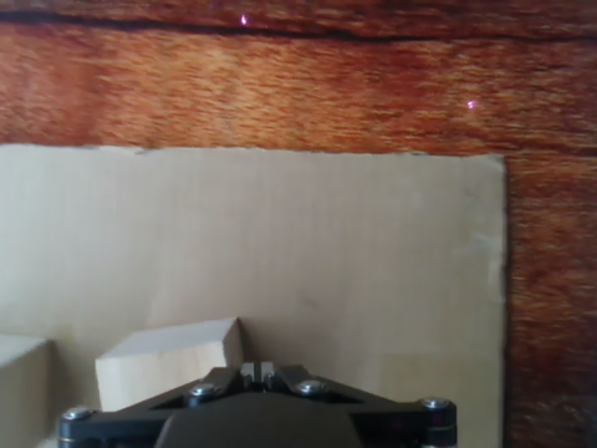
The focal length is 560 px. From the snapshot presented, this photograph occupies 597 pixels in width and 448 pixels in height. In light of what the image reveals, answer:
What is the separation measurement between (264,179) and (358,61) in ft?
0.271

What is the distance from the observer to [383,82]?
0.308 meters

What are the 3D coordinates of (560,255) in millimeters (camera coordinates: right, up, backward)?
(139, -17, -309)

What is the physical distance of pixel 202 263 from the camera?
303 millimetres

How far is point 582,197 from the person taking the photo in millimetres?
309

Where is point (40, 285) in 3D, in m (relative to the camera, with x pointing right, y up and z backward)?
(-0.141, -0.034, -0.302)

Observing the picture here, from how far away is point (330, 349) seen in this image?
304 millimetres

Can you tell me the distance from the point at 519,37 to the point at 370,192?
0.115m

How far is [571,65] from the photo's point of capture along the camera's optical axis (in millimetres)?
309

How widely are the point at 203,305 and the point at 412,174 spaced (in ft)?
0.437

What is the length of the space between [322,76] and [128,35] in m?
0.110

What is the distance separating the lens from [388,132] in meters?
0.309

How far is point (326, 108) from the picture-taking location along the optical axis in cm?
31.0

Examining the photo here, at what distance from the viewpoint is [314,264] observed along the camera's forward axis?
0.304m

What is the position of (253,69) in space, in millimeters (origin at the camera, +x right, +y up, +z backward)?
(-25, 85, -308)

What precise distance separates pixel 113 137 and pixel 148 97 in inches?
1.16

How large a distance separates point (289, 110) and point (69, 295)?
0.158m

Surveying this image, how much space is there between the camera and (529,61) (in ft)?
1.013
